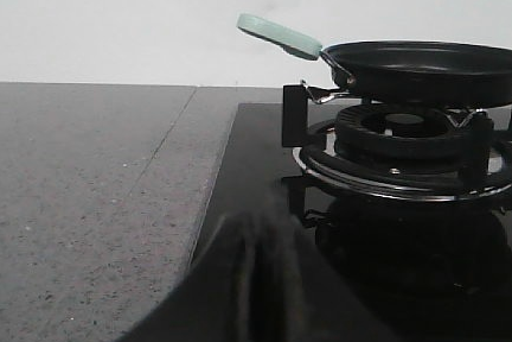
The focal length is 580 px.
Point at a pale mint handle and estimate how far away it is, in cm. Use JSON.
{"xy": [296, 43], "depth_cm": 40.8}
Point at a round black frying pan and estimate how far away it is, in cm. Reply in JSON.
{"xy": [445, 75], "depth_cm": 38.1}
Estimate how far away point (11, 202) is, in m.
0.403
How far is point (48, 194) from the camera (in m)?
0.417
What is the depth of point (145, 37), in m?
0.728
